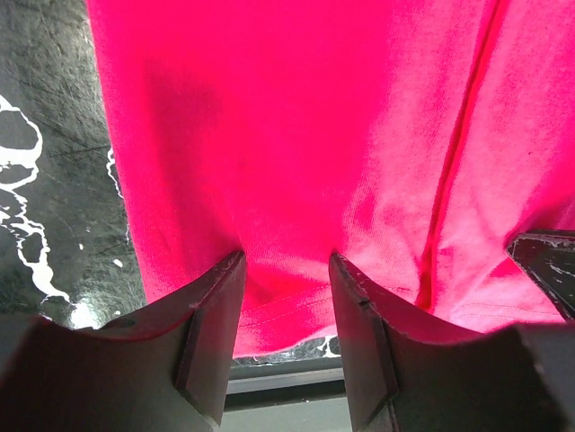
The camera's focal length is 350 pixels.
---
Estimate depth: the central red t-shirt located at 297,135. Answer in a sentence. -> In this image, the depth of the central red t-shirt located at 297,135 is roughly 12.0 centimeters.
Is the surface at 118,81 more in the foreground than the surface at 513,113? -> Yes
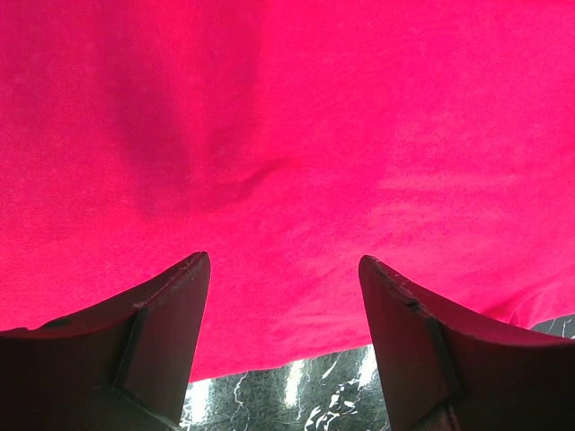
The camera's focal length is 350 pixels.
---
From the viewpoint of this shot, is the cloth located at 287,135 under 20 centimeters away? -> Yes
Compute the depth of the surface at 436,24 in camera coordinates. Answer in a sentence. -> The surface at 436,24 has a depth from the camera of 17.7 centimeters.
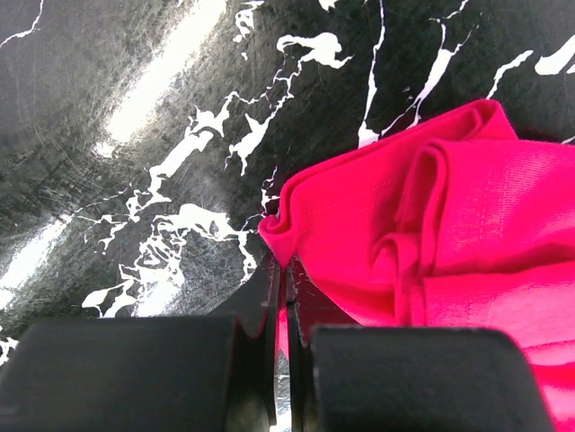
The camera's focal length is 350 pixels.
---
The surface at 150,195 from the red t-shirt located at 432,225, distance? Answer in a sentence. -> A straight line from the surface at 150,195 to the red t-shirt located at 432,225 would be 10.5 centimeters long.
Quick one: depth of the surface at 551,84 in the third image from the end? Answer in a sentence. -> The camera is separated from the surface at 551,84 in the third image from the end by 12.3 centimeters.
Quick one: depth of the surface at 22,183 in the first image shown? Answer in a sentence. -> By my estimate, the surface at 22,183 in the first image shown is 12.0 centimeters from the camera.
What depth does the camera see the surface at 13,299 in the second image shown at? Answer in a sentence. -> The distance from the camera to the surface at 13,299 in the second image shown is 15.9 centimeters.
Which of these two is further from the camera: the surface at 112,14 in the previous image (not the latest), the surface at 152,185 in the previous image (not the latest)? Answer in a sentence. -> Measured from the camera, the farther of the surface at 112,14 in the previous image (not the latest) and the surface at 152,185 in the previous image (not the latest) is the surface at 152,185 in the previous image (not the latest).
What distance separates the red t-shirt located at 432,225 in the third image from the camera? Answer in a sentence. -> The depth at the red t-shirt located at 432,225 in the third image is 12.0 centimeters.
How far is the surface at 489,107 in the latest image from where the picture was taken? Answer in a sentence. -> The photo places the surface at 489,107 in the latest image at a depth of 11.9 centimeters.
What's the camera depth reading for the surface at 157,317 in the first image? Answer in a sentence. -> The range from the camera to the surface at 157,317 in the first image is 7.9 centimeters.
